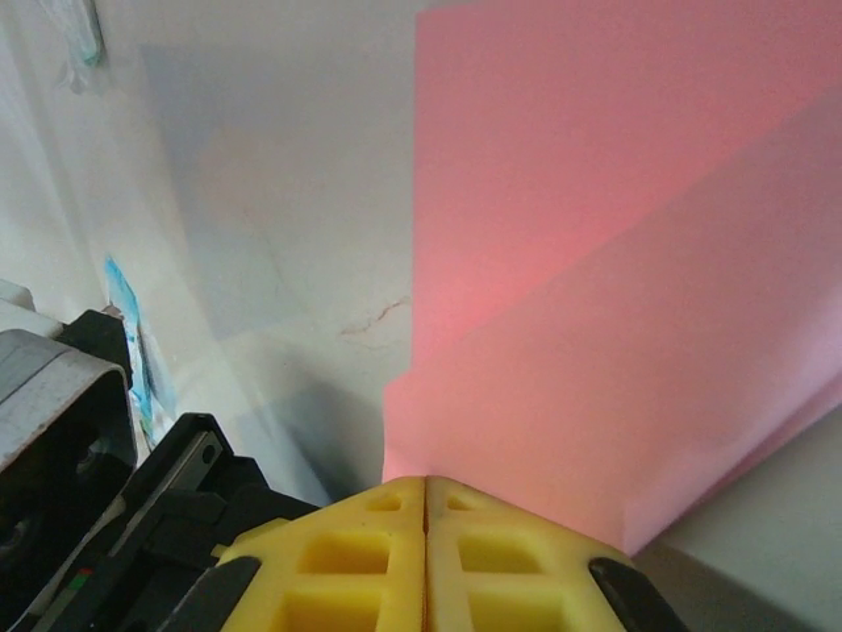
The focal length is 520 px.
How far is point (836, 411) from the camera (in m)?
0.052
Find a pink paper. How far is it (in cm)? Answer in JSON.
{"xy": [609, 395], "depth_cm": 7.2}
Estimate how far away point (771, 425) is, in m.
0.056
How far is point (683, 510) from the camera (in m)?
0.069
